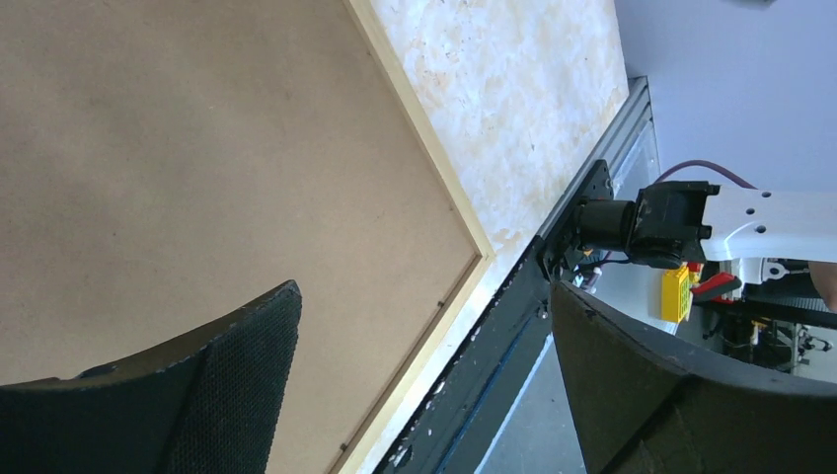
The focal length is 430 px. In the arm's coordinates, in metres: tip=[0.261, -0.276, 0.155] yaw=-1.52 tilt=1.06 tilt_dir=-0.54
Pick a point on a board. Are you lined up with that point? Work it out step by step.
Board: pixel (219, 172)
Going straight down, the gripper lands at: (254, 259)
Gap right in the image ≈ -0.020 m
Gap up in the image ≈ 0.049 m
Image right, in the arm's axes = (cos(yaw), sin(yaw)) = (cos(-1.52), sin(-1.52)) = (0.051, -0.999)
Image up, in the arm's axes = (-sin(yaw), cos(yaw)) = (0.999, 0.051)
Move = gap right * image right + gap up * image up = -0.020 * (0.051, -0.999) + 0.049 * (0.999, 0.051) = (0.048, 0.022) m
Target = tip + move = (0.261, -0.276) + (0.048, 0.022) = (0.309, -0.254) m
Length of the move = sqrt(0.048^2 + 0.022^2) = 0.053 m
Lined up (within 0.02 m)? 0.053 >= 0.02, so no
